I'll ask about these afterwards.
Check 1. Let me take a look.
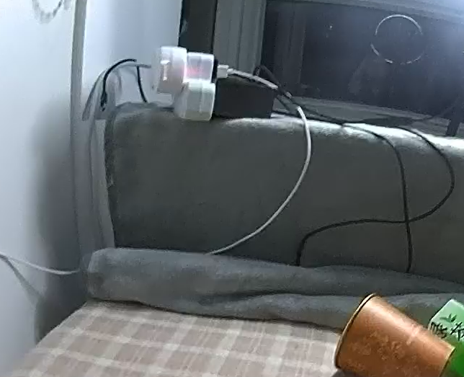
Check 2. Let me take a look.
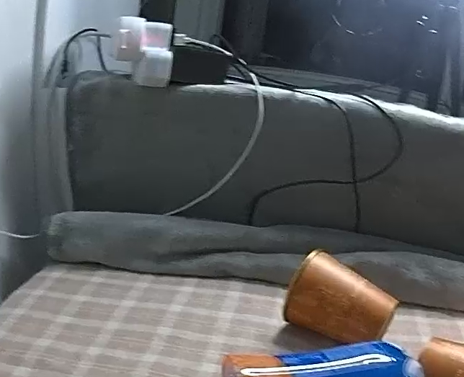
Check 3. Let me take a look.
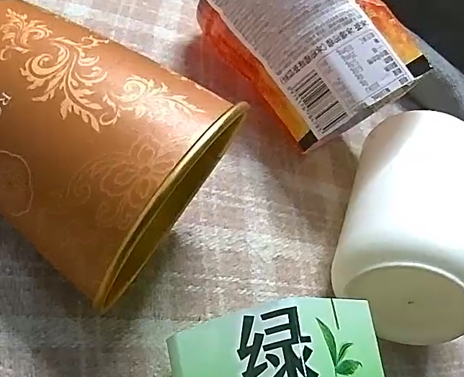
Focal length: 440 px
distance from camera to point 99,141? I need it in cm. 9.5 centimetres
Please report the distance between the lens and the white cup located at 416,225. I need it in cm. 15.3 centimetres
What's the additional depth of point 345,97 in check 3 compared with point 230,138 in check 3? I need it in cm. 3.5 centimetres
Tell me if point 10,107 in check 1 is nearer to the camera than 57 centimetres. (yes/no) yes
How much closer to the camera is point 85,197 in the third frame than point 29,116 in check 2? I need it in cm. 42.0 centimetres
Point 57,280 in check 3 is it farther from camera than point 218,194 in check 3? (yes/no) no
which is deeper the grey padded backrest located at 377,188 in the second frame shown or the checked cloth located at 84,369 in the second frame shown the grey padded backrest
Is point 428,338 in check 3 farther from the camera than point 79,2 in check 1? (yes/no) no
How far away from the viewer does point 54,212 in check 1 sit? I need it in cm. 50.0 centimetres
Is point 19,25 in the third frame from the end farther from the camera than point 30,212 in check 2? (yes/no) no
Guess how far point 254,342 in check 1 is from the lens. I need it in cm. 39.7 centimetres
